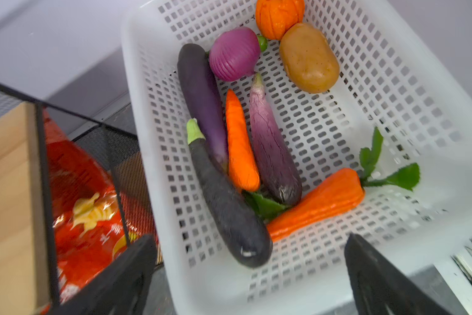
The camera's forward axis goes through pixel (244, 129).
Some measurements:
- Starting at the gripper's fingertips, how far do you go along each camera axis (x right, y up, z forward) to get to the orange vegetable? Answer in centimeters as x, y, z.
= (3.9, 19.0, 17.3)
